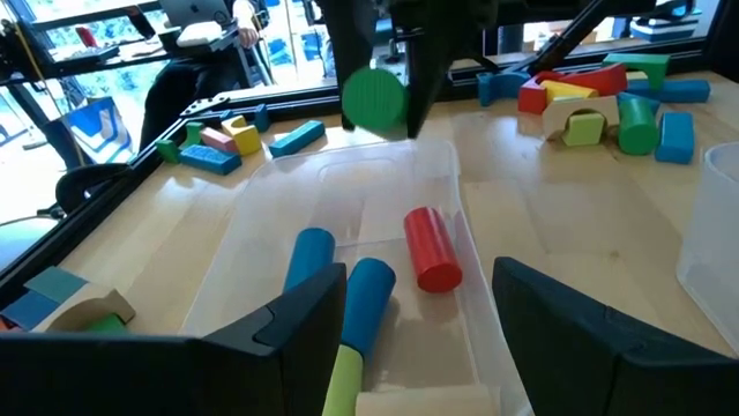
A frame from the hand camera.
the red cylinder @ column 437, row 269 width, estimated (m) = 0.027
estimated depth of the red cylinder @ column 437, row 269 (m) = 0.234
camera range to the red block @ column 606, row 80 (m) = 0.404
camera-to-blue bar block @ column 371, row 283 distance (m) = 0.229
